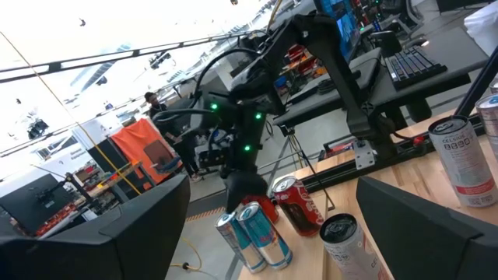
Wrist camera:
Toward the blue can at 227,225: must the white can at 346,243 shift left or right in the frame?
left
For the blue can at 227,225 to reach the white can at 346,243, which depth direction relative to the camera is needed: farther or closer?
closer
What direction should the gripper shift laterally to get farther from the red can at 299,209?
left
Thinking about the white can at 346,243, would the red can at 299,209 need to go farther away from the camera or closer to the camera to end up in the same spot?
closer
